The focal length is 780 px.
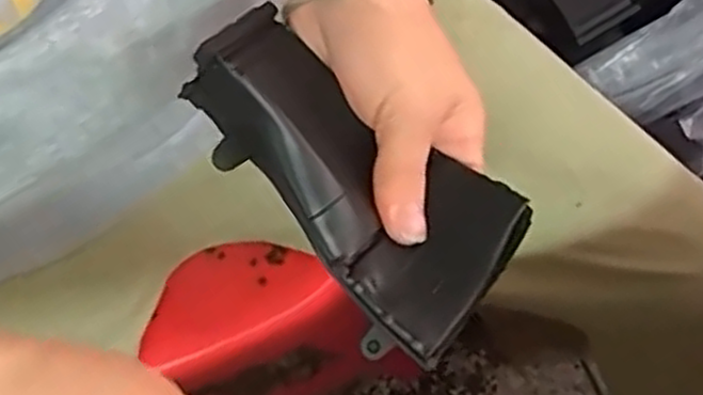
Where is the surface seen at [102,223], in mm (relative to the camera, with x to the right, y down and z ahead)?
(-125, 13, 393)

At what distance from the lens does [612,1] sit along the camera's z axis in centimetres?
53.4

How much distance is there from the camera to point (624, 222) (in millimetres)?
456

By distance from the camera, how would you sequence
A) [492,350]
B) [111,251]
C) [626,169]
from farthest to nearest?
[492,350], [626,169], [111,251]

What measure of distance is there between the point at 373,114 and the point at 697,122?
38.9 centimetres

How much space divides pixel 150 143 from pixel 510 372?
0.628 m

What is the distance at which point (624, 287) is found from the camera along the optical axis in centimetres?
45.8

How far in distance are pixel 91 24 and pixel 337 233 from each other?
12.0cm

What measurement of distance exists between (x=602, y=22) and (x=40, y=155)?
15.27 inches

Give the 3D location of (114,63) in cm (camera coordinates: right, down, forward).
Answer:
(-9.4, -5.3, 30.7)

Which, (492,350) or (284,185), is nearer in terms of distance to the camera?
(284,185)

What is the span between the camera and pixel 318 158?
11.34 inches

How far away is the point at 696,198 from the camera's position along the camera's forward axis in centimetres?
47.5

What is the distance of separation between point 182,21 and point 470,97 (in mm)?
123

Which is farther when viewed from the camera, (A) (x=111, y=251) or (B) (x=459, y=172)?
(A) (x=111, y=251)

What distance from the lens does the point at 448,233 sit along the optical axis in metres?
0.307

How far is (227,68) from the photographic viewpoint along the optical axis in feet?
0.913

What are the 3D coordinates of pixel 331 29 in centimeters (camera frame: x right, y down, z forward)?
(-0.8, -6.5, 30.2)

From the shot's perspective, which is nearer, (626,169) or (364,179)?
(364,179)

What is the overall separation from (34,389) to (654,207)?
0.355 m

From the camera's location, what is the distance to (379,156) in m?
0.306

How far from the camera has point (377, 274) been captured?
0.289 m

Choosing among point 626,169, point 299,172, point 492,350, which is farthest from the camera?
point 492,350
